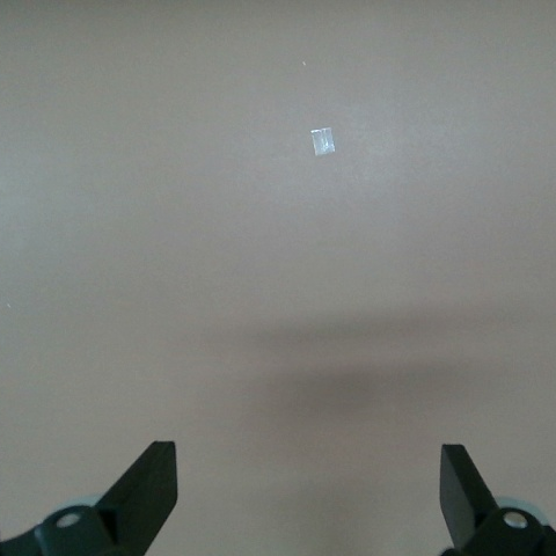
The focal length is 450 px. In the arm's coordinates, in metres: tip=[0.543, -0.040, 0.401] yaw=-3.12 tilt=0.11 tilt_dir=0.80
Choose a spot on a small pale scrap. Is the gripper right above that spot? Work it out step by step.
Small pale scrap: pixel (320, 136)
Where the gripper would land: (355, 278)
Gap right in the image ~ -0.040 m
Gap up in the image ~ 0.175 m
Image right, in the arm's axes = (cos(yaw), sin(yaw)) = (cos(-3.12), sin(-3.12)) = (-1.000, -0.022)
Image up, in the arm's axes = (-sin(yaw), cos(yaw)) = (0.022, -1.000)
Move = gap right * image right + gap up * image up = -0.040 * (-1.000, -0.022) + 0.175 * (0.022, -1.000) = (0.044, -0.174) m
Goal = tip + move = (0.543, -0.040) + (0.044, -0.174) = (0.587, -0.214) m
Distance to move = sqrt(0.044**2 + (-0.174)**2) = 0.179 m
Lined up (within 0.02 m)? 0.179 >= 0.02, so no
